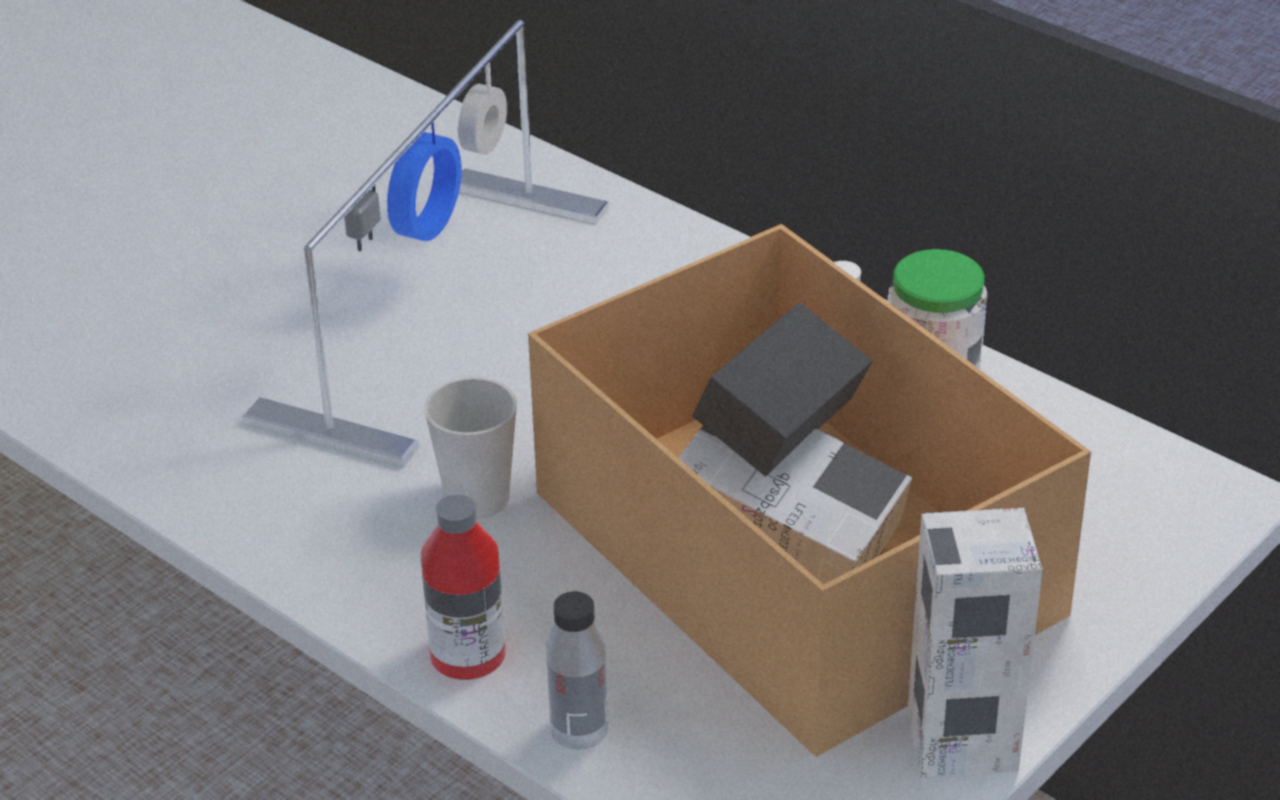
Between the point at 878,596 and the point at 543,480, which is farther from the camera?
the point at 543,480

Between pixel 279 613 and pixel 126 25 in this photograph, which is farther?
pixel 126 25

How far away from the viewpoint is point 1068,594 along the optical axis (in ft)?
6.343

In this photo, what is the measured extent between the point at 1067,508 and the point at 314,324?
650mm

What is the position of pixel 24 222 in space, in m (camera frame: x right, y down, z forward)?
(-0.609, -0.176, 2.418)

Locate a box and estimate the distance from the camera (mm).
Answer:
(781,388), 1934 mm

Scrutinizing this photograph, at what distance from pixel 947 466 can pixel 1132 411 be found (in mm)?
549

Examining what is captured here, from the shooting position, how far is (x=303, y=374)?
2.217 metres

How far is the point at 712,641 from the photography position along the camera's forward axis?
1908 millimetres

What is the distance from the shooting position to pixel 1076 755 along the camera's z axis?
282.2cm

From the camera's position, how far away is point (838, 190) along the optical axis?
8.625 ft

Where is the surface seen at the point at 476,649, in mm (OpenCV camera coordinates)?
(-126, 193, 1888)

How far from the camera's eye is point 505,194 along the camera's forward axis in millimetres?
2422

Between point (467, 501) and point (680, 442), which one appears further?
point (680, 442)

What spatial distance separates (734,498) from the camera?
1928 mm

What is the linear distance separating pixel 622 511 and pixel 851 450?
191 millimetres

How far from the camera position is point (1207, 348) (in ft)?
7.841

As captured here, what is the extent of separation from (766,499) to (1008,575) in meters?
0.284
